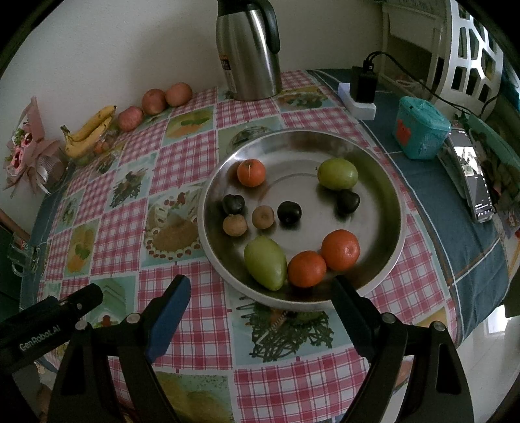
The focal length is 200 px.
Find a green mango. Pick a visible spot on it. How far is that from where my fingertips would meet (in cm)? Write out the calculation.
Where the fingertips would meet: at (260, 278), depth ≈ 12.9 cm
Green mango: at (266, 262), depth ≈ 17.5 cm
Ahead = object depth - fingertip depth = 17.5 - 12.9 = 4.6 cm
Right of the fingertips ≈ 0.5 cm
Down from the fingertips ≈ -0.2 cm
Distance = sqrt(ahead^2 + right^2 + down^2) = sqrt(4.6^2 + 0.5^2 + (-0.2)^2) = 4.6 cm
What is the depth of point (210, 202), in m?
0.228
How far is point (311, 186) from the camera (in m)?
0.246
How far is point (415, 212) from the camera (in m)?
0.202
